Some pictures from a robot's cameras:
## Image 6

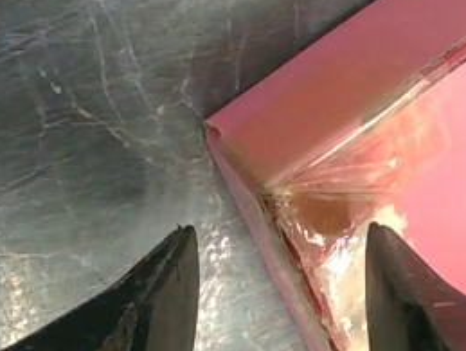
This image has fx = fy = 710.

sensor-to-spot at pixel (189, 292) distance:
134 millimetres
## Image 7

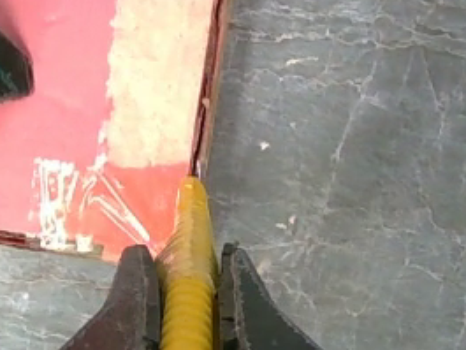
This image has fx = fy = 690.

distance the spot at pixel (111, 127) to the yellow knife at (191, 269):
72 millimetres
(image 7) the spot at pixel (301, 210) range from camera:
219 millimetres
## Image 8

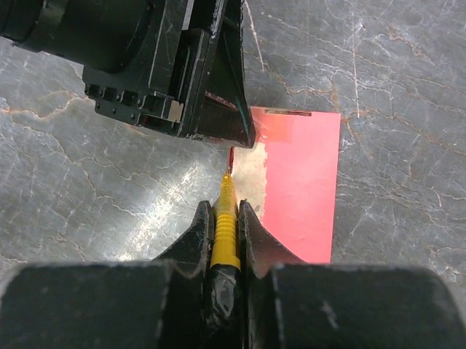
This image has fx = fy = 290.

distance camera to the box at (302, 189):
211 millimetres
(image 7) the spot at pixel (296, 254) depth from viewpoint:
220 millimetres
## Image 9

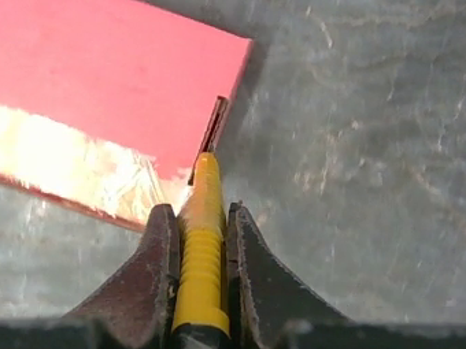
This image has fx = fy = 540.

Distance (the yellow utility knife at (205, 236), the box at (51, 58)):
107 millimetres
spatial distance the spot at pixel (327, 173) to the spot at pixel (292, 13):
66 millimetres
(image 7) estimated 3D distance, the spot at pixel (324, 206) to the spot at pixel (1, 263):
105 millimetres
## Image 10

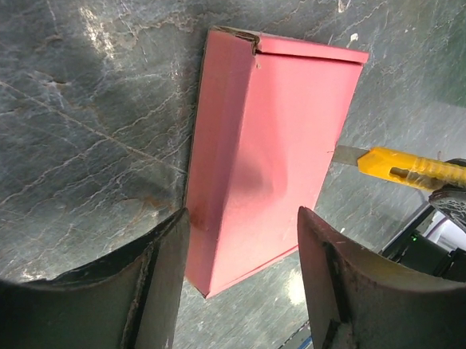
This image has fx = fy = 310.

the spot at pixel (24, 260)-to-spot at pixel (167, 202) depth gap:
32 millimetres
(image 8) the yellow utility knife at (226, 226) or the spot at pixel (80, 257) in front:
the yellow utility knife at (226, 226)
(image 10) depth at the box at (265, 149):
135 millimetres
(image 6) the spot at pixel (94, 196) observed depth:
145 millimetres
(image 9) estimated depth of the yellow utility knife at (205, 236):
120 millimetres
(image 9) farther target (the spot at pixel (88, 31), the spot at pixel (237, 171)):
the spot at pixel (237, 171)
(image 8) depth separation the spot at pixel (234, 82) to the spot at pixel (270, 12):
77 millimetres
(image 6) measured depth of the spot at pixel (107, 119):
137 millimetres
